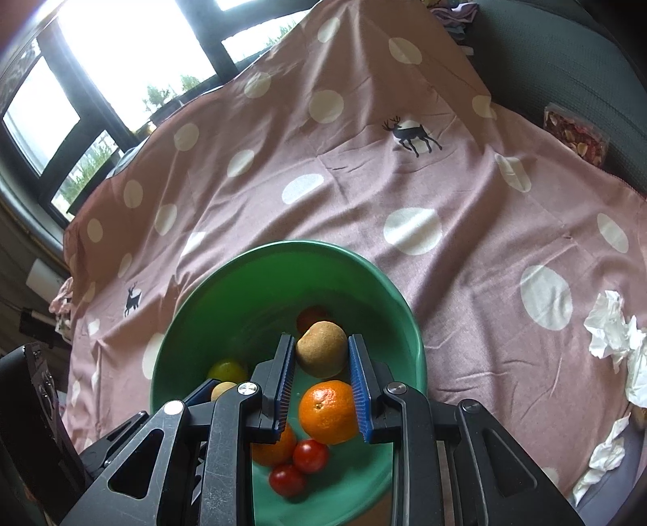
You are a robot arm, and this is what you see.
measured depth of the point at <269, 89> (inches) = 15.7
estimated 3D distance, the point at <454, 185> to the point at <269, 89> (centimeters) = 40.9
